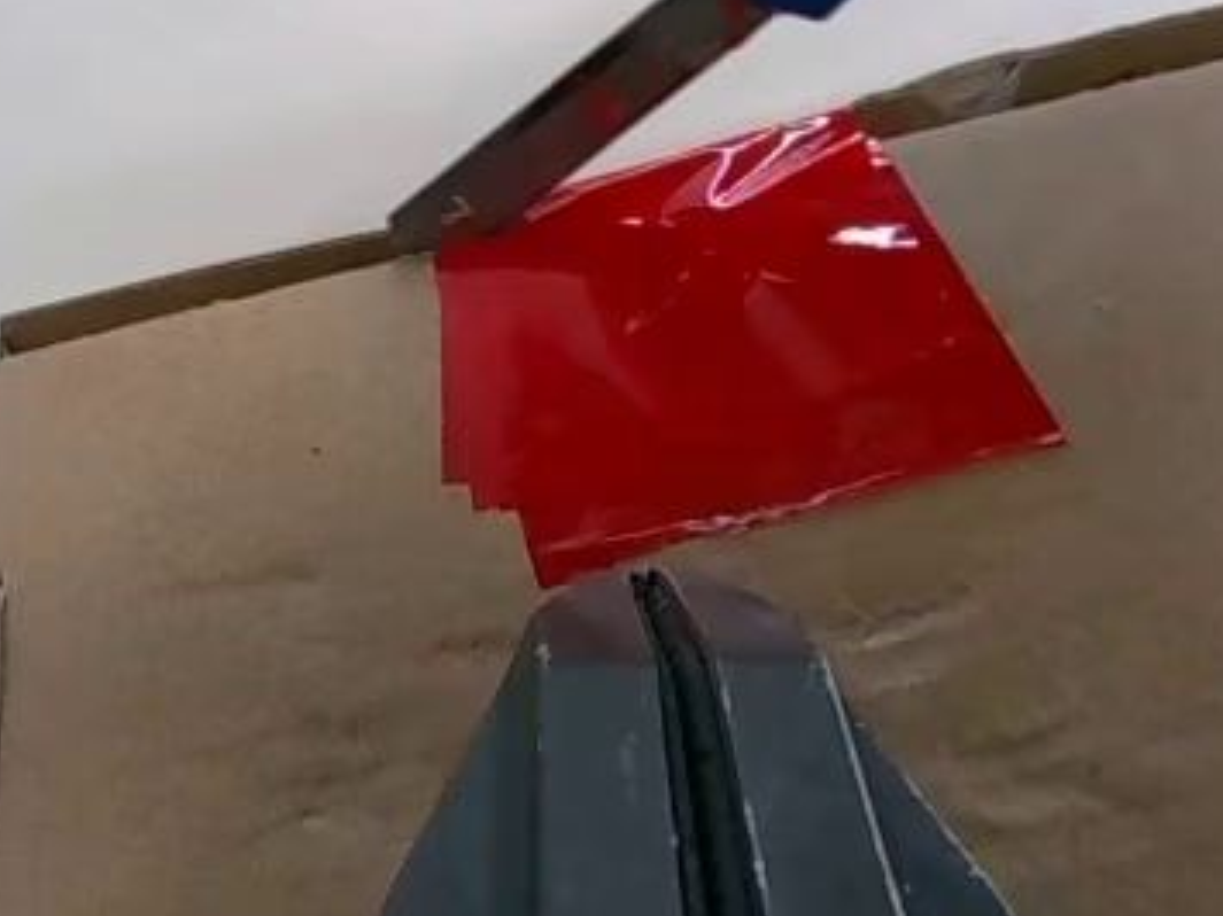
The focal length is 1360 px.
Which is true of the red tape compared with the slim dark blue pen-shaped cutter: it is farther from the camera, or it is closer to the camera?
farther

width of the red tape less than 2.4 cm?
nope

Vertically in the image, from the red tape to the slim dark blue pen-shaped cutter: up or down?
down

